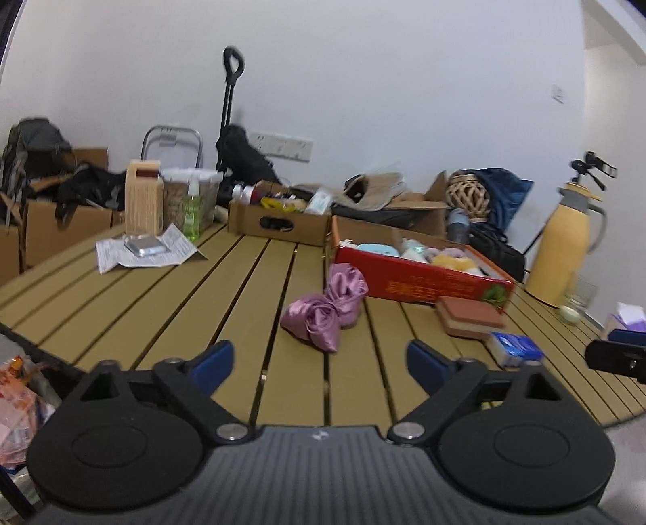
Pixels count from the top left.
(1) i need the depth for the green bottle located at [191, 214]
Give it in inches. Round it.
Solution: 21
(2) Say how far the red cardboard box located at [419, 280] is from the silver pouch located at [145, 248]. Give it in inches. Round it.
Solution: 18
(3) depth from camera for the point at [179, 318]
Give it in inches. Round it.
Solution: 12
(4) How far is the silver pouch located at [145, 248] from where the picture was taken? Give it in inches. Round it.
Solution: 18
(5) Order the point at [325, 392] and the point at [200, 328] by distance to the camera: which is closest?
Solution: point at [325, 392]
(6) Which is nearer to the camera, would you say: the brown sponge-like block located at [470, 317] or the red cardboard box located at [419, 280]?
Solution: brown sponge-like block
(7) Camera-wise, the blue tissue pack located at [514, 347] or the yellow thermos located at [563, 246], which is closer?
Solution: blue tissue pack
